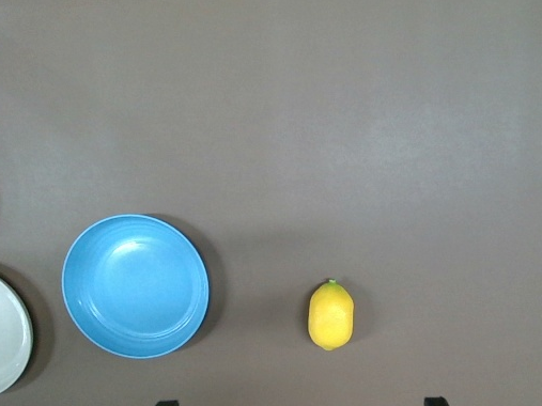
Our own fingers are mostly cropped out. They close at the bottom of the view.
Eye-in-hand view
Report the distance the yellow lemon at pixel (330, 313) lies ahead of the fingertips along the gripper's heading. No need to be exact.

About 351 mm along the axis.

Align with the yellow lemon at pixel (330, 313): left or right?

I'd say right.

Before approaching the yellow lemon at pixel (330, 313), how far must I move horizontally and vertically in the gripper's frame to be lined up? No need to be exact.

It's 14 mm to the right and 56 mm down.

